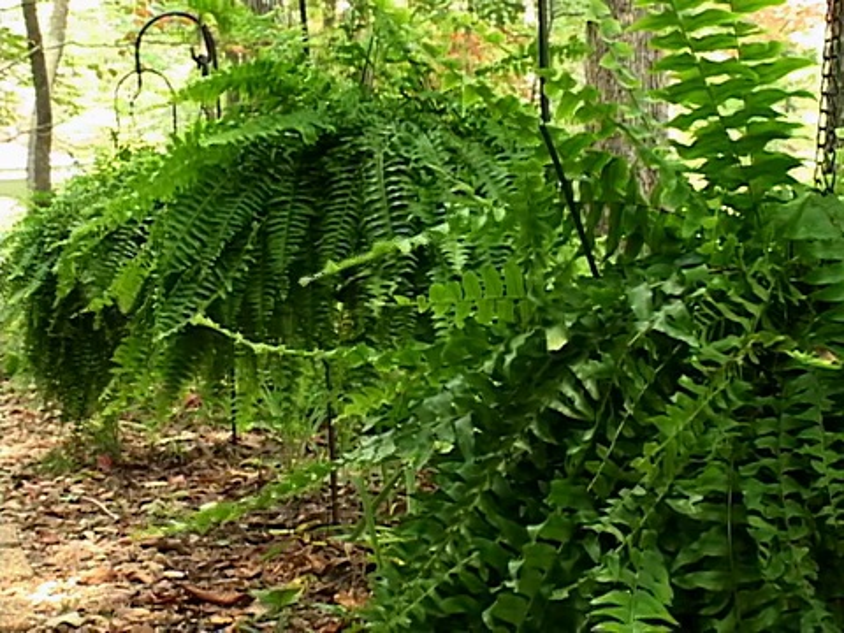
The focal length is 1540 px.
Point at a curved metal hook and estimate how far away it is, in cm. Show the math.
Location: (196, 57)
Endpoints: (138, 34), (217, 57)
Apparent size = √((217 - 138)² + (57 - 34)²) = 82 px
Actual size ≈ 23.0 cm
Distance from the camera = focal length · actual size / apparent size = 1540 · 23.0 / 82 = 432.0 cm
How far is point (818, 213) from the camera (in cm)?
227.4
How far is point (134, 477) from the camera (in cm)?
499.3
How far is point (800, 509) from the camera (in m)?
2.211
